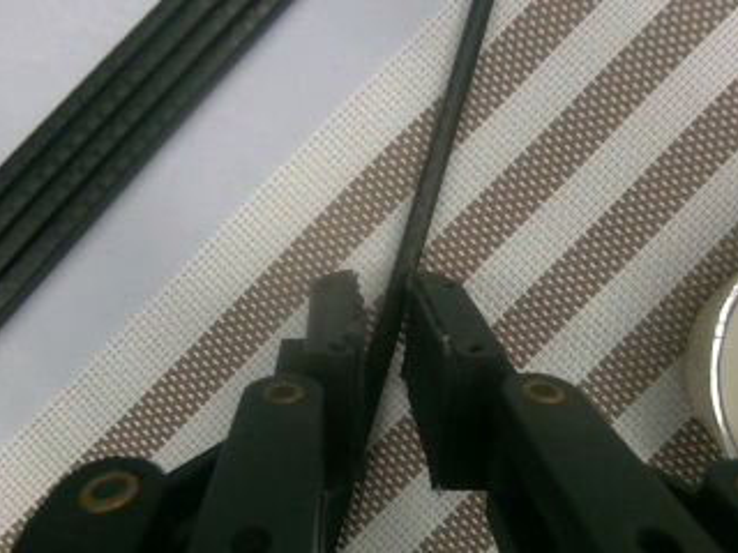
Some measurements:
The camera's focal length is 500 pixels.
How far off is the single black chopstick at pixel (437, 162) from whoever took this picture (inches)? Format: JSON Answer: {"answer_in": 4.4}
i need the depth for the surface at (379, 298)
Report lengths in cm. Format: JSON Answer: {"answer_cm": 10.6}
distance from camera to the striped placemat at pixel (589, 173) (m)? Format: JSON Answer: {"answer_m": 0.115}
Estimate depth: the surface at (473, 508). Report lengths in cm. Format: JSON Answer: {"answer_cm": 11.3}
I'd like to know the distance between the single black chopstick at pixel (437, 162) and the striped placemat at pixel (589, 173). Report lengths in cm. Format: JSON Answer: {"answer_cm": 3.4}
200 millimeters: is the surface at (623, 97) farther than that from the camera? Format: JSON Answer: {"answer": false}
